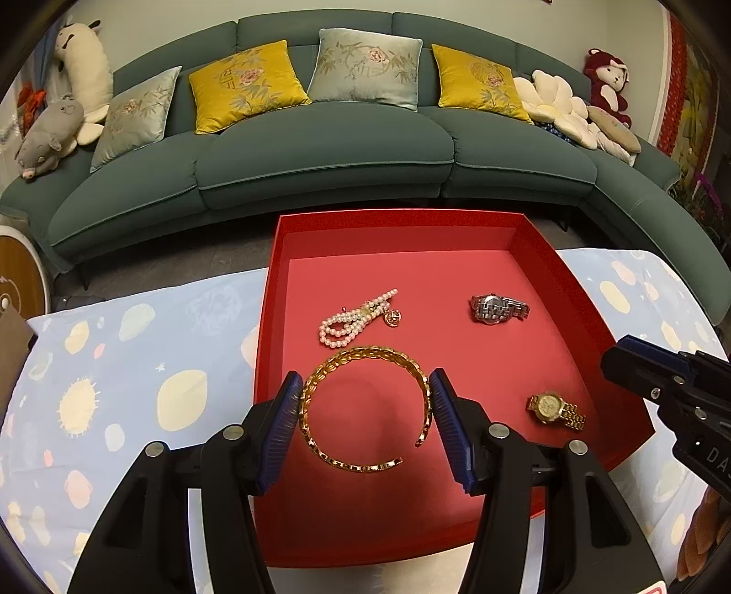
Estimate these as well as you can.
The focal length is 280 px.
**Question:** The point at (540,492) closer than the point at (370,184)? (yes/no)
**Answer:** Yes.

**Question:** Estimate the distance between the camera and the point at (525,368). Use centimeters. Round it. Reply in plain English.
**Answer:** 19 cm.

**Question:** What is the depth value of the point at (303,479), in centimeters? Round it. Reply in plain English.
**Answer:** 14 cm.

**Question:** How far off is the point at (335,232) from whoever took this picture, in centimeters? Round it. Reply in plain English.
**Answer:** Maybe 24 cm.

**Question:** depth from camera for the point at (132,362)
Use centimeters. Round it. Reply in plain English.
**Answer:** About 18 cm.

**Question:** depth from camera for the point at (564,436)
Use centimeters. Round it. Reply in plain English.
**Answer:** 15 cm.

